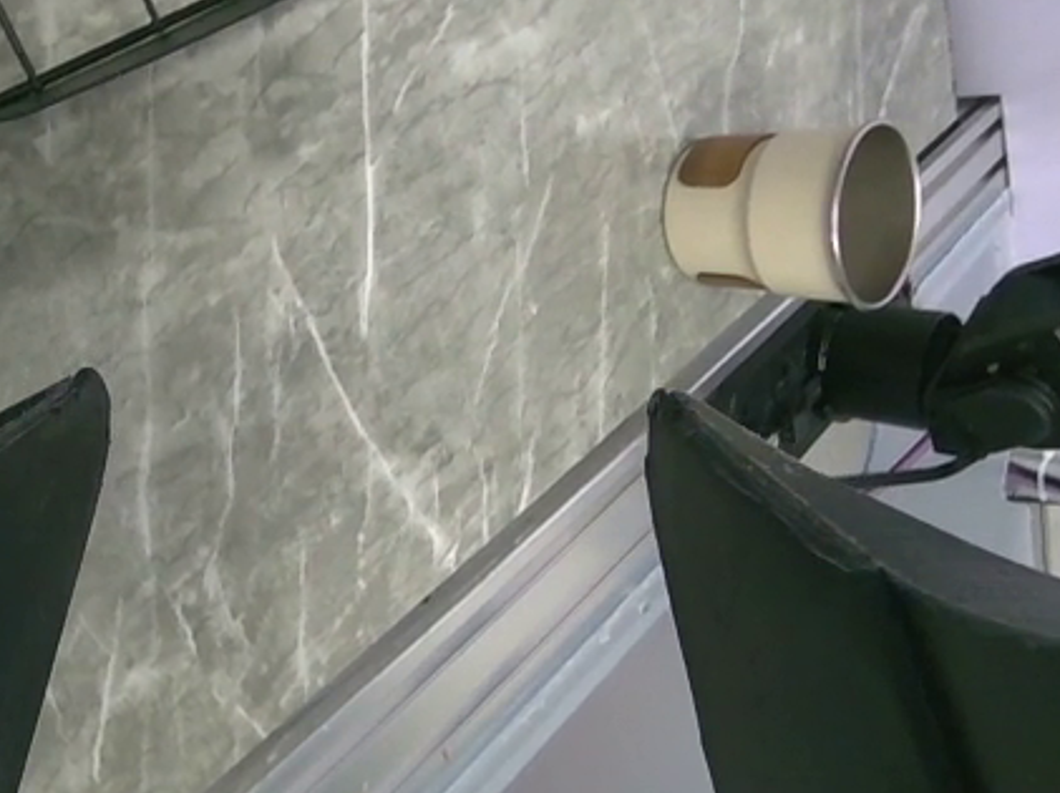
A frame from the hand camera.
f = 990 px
What size is the steel cup seen at (796, 212) along its longest edge?
1: 8in 2: 4in
2
Set the gripper width for the steel cup seen at (796, 212): how wide is it?
3in
From the camera, how far is the steel cup seen at (796, 212)?
1: 152in 2: 15in 3: 71in 4: 33in
2
